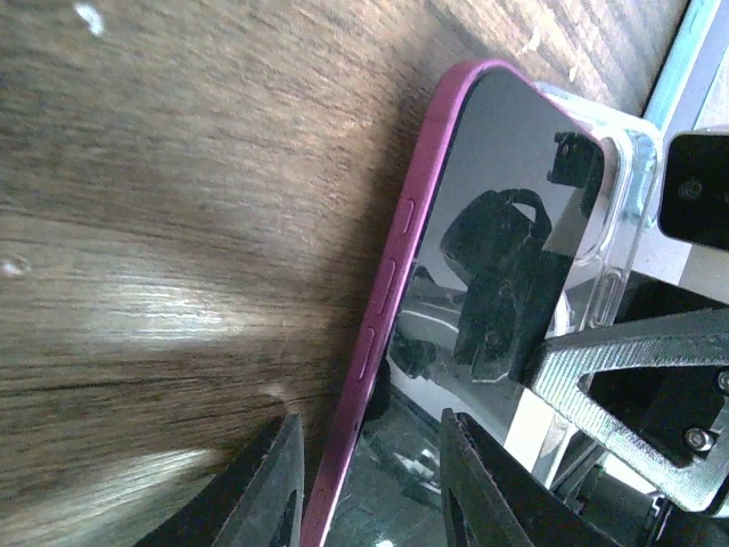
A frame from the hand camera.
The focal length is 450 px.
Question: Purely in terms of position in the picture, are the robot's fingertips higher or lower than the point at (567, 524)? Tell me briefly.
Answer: The robot's fingertips are higher in the picture.

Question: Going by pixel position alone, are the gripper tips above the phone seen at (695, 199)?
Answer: No.

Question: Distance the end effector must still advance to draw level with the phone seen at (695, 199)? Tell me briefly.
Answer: 99 millimeters more.

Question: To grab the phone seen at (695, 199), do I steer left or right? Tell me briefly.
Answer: From what I can see, right.

